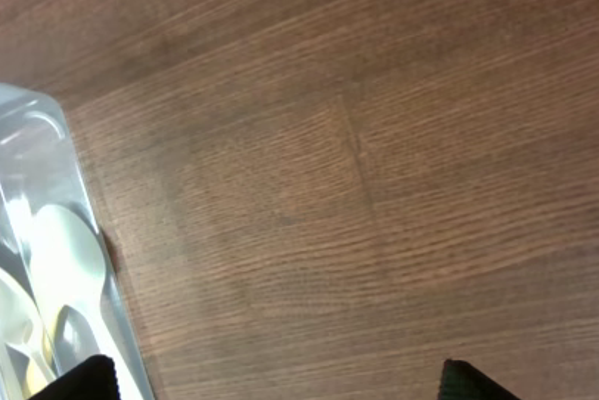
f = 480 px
the white spoon at (14,307) left/right from fingers: 6 inches left.
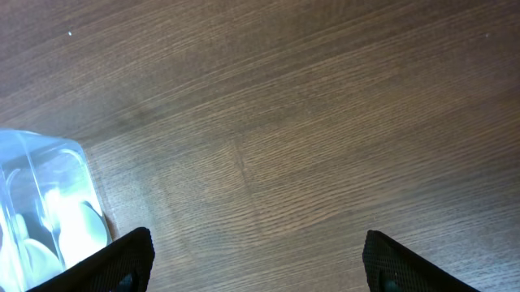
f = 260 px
the container at (54,232) left/right from fingers: 8 inches left.
